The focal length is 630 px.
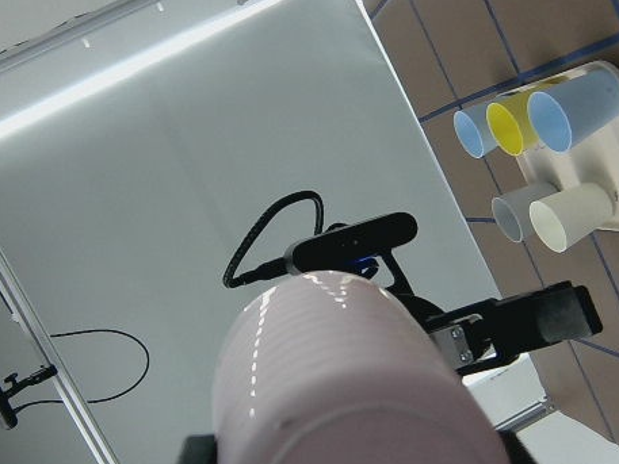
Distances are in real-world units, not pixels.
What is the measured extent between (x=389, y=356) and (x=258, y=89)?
2386 millimetres

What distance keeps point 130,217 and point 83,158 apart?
276 mm

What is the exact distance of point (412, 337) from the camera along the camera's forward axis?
0.147 meters

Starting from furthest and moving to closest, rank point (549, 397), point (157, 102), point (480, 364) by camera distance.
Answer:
1. point (157, 102)
2. point (549, 397)
3. point (480, 364)

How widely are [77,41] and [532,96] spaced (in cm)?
95.7

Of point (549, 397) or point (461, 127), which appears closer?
point (461, 127)

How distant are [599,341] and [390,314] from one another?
1.027 metres

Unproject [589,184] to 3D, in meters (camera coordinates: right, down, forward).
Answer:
(0.372, -0.063, 0.840)

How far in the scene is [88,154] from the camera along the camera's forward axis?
7.704ft

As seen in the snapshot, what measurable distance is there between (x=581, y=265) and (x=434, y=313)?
712 mm

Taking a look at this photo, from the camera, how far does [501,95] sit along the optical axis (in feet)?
3.101

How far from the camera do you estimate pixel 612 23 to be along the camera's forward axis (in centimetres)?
67.0

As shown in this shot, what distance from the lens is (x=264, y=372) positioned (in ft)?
0.446

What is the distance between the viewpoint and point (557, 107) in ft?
2.276

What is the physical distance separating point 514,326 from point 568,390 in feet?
3.597

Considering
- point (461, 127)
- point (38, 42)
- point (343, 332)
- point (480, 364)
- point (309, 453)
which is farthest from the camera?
point (38, 42)

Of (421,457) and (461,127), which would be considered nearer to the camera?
(421,457)

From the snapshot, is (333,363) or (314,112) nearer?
(333,363)

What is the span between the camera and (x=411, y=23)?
45.30 inches

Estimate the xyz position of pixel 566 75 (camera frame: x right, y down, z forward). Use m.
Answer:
(0.317, -0.193, 0.779)

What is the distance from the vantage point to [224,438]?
0.437 feet

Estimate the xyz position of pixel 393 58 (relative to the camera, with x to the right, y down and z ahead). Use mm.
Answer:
(174, -360, 1313)

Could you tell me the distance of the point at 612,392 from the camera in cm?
110.7
